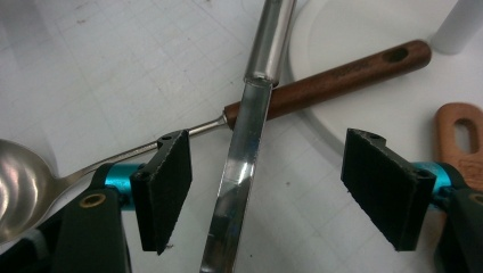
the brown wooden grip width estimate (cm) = 1.5
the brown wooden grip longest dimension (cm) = 9.6
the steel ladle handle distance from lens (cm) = 15.4
